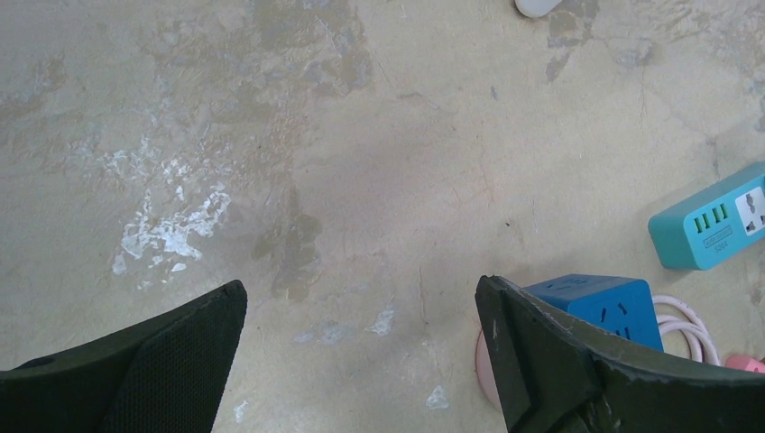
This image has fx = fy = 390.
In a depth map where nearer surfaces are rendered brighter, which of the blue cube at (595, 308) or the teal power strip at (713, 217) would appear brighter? The blue cube
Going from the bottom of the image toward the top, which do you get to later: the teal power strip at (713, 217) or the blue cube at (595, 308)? The teal power strip
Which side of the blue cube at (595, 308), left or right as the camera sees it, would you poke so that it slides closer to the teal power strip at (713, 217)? Left
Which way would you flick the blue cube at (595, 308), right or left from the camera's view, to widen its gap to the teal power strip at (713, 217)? Left
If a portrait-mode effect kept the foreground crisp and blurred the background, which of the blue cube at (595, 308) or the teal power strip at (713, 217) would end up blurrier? The teal power strip
